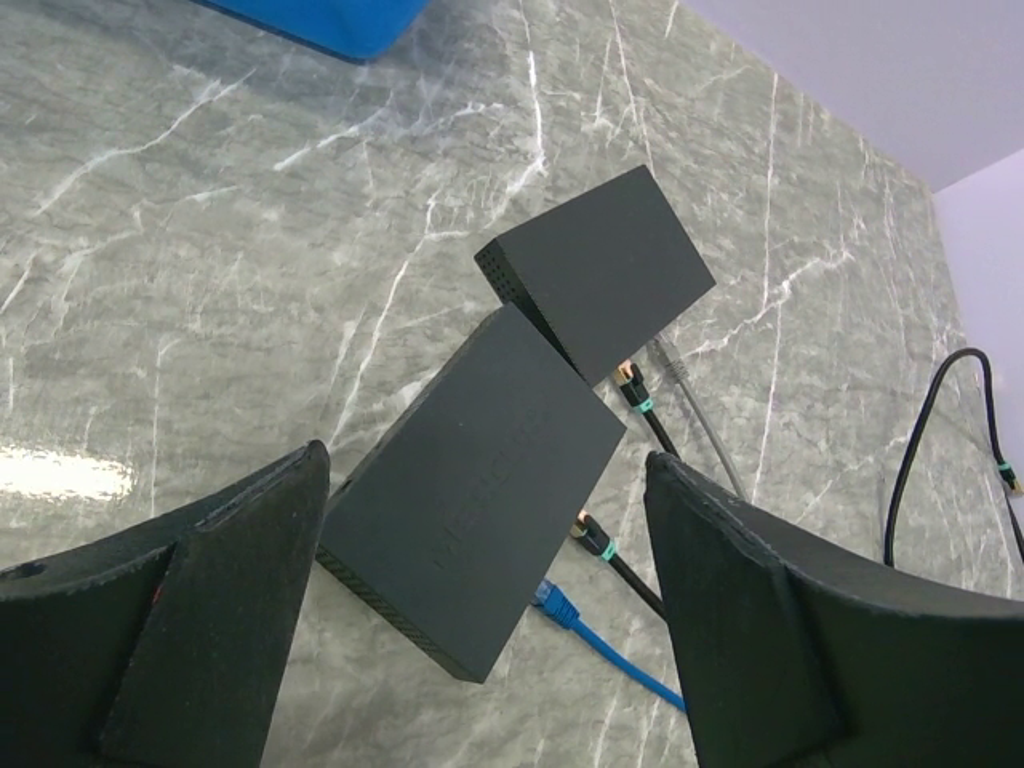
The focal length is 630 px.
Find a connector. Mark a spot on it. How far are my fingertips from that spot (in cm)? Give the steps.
Where the fingertips would meet: at (484, 462), depth ≈ 14.9 cm
Connector: at (628, 376), depth ≈ 38.2 cm
Ahead = object depth − fingertip depth = 38.2 − 14.9 = 23.3 cm
Right of the fingertips ≈ 7.8 cm
Down from the fingertips ≈ -2.5 cm
Straight-line distance = √(ahead² + right² + down²) = √(23.3² + 7.8² + (-2.5)²) = 24.7 cm
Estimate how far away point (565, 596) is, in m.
0.33
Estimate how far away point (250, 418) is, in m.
0.27
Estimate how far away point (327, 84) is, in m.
0.34
